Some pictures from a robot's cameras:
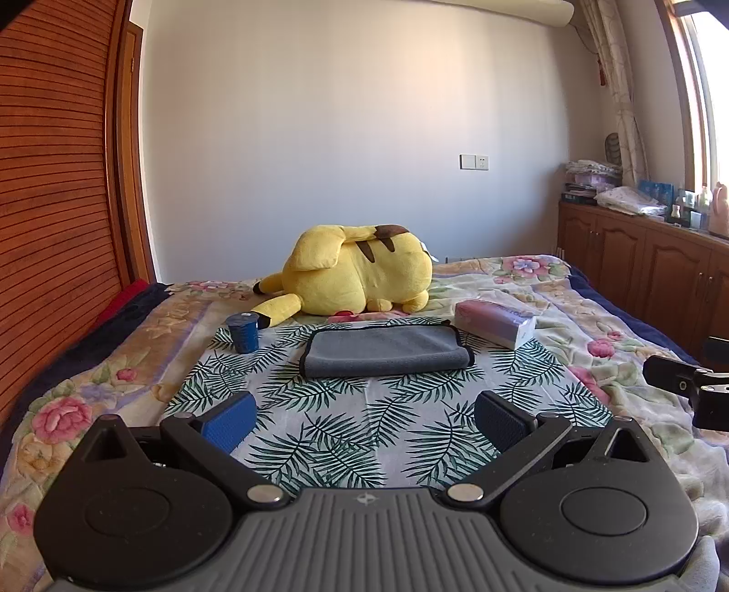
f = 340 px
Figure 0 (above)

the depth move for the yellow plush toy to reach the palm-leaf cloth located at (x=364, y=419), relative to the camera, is closer
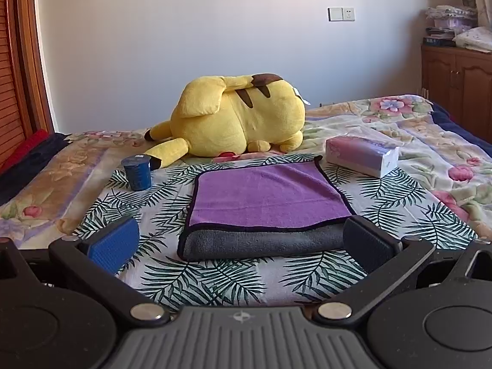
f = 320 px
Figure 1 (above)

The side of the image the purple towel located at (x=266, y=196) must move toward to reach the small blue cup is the left.
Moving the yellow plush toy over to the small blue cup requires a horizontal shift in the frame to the left.
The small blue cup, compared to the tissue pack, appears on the left side in the image.
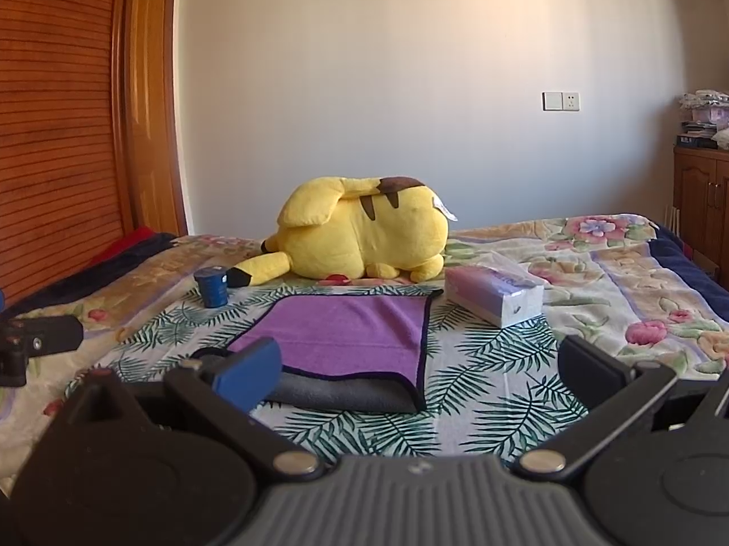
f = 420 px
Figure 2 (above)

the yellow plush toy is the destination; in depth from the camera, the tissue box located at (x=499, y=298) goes farther
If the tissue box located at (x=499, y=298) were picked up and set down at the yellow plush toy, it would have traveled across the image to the left.
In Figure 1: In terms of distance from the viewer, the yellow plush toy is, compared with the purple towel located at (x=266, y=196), farther.
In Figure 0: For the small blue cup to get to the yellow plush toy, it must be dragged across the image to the right.
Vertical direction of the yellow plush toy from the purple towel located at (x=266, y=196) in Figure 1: up
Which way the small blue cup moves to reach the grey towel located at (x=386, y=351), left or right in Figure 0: right.
